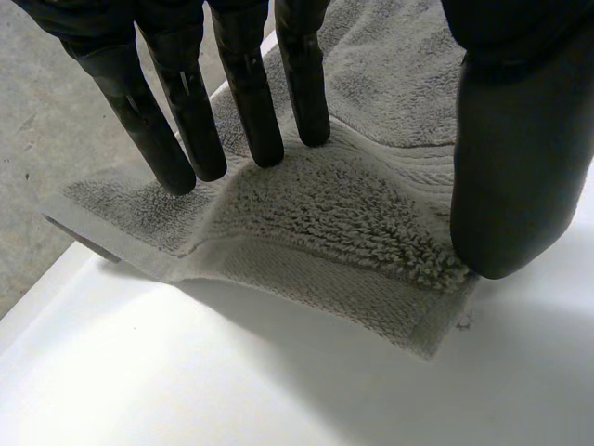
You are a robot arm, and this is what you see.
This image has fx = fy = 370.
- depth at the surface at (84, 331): 26.5 centimetres
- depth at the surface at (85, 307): 29.7 centimetres
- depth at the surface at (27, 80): 47.4 centimetres
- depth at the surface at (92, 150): 52.8 centimetres
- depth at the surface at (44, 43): 48.0 centimetres
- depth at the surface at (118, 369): 20.1 centimetres
